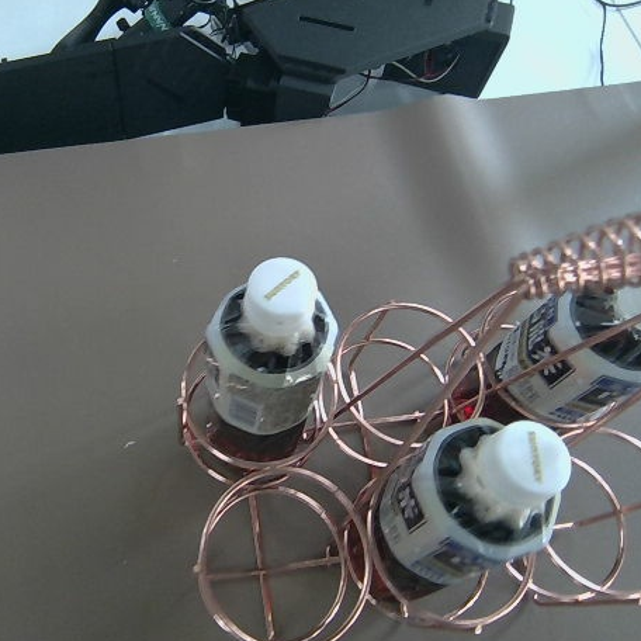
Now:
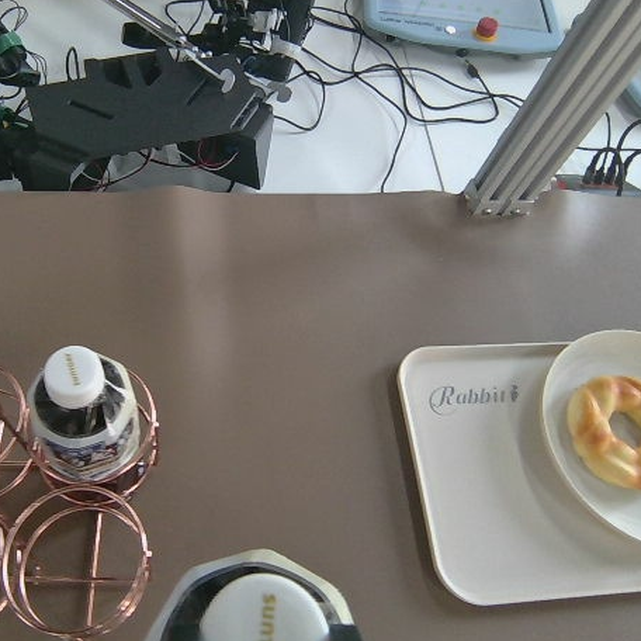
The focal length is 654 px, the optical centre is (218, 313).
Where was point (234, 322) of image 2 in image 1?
[550, 236]
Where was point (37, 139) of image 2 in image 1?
[277, 63]
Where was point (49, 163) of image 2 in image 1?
[304, 87]
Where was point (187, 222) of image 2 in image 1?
[462, 135]
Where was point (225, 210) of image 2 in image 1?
[496, 115]
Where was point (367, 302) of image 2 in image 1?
out of view
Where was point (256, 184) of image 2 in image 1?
[476, 92]
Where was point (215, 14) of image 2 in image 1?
out of view
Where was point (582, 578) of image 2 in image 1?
out of view
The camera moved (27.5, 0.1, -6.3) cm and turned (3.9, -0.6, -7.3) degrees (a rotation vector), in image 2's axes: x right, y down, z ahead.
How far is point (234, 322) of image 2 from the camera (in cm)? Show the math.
In image 1: (550, 236)
Lens distortion: small
With the camera's turn undone = (550, 236) rotated by (-3.9, 0.6, 7.3) degrees = (562, 324)
Shift in x = 562 - 234 = 328 px
Pixels from centre = 562 - 218 = 344 px
Depth = (focal length · move right - pixels from centre · move ahead) / shift = (654 · 27.5 - 344 · (-6.3)) / 328 = (17985 - (-2167.2)) / 328 = 20152.2 / 328 = 61.4 cm
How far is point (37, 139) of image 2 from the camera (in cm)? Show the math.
In image 1: (277, 63)
Lens distortion: small
With the camera's turn undone = (277, 63) rotated by (-3.9, 0.6, 7.3) degrees = (310, 122)
Shift in x = 310 - 37 = 273 px
Pixels from centre = 310 - 218 = 92 px
Depth = (focal length · move right - pixels from centre · move ahead) / shift = (654 · 27.5 - 92 · (-6.3)) / 273 = (17985 - (-579.6)) / 273 = 18564.6 / 273 = 68.0 cm
